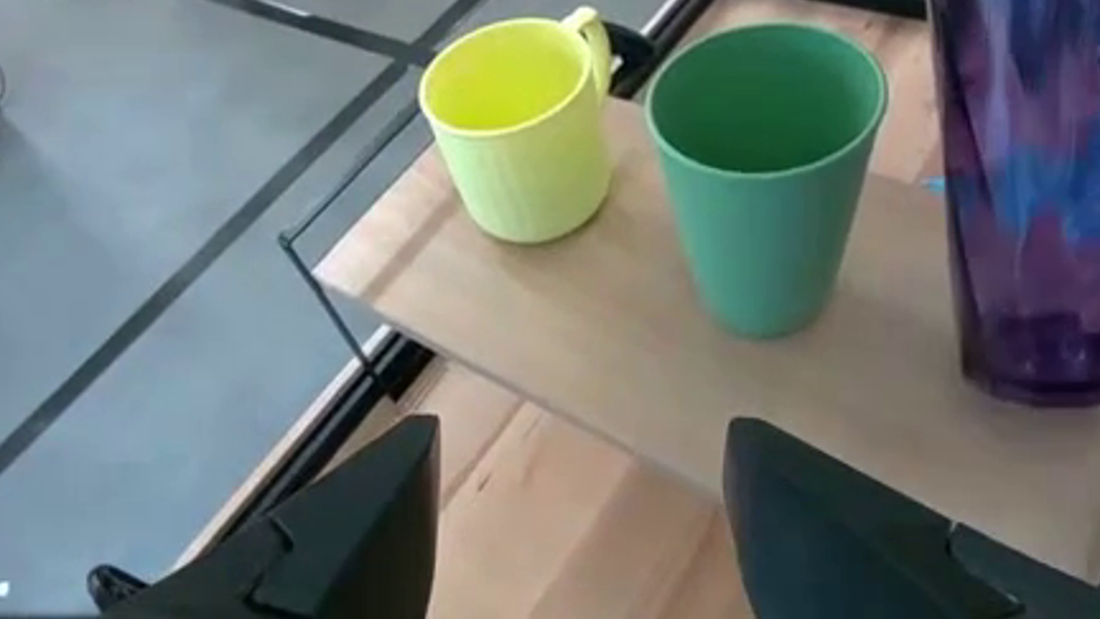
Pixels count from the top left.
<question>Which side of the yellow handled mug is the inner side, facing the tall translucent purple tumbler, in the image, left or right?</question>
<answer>right</answer>
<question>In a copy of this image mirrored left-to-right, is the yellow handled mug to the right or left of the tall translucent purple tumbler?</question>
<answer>right</answer>
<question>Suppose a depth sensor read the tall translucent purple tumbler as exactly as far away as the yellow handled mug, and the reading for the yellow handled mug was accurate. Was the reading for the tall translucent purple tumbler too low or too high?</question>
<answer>too high</answer>
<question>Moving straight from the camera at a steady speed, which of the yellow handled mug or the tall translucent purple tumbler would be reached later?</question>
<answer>the yellow handled mug</answer>
